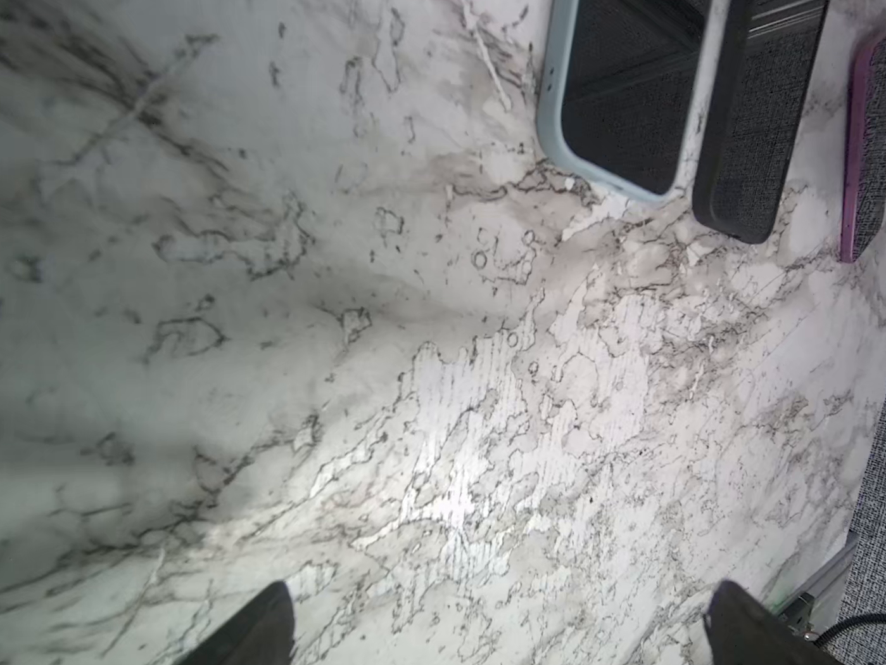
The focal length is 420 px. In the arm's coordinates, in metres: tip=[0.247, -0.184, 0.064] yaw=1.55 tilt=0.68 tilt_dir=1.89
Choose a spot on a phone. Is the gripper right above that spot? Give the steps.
Phone: pixel (626, 23)
Where the gripper would land: (383, 492)
Offset right in the image ≈ 0.091 m
Offset up in the image ≈ 0.143 m
Image right, in the arm's axes = (cos(yaw), sin(yaw)) = (cos(1.55), sin(1.55)) = (0.021, 1.000)
Image up, in the arm's axes = (-sin(yaw), cos(yaw)) = (-1.000, 0.021)
Move = offset right · image right + offset up · image up = 0.091 · (0.021, 1.000) + 0.143 · (-1.000, 0.021) = (-0.141, 0.094) m
Goal = tip + move = (0.247, -0.184) + (-0.141, 0.094) = (0.106, -0.090) m
Length of the move = √((-0.141)² + 0.094²) = 0.169 m
Lined up (within 0.02 m)? 0.169 ≥ 0.02, so no
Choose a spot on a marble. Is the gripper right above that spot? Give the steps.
Marble: pixel (272, 335)
Where the gripper would land: (383, 492)
Offset right in the image ≈ -0.027 m
Offset up in the image ≈ 0.052 m
Image right, in the arm's axes = (cos(yaw), sin(yaw)) = (cos(1.55), sin(1.55)) = (0.021, 1.000)
Image up, in the arm's axes = (-sin(yaw), cos(yaw)) = (-1.000, 0.021)
Move = offset right · image right + offset up · image up = -0.027 · (0.021, 1.000) + 0.052 · (-1.000, 0.021) = (-0.053, -0.026) m
Goal = tip + move = (0.247, -0.184) + (-0.053, -0.026) = (0.194, -0.210) m
Length of the move = √((-0.053)² + (-0.026)²) = 0.059 m
Lined up (within 0.02 m)? 0.059 ≥ 0.02, so no
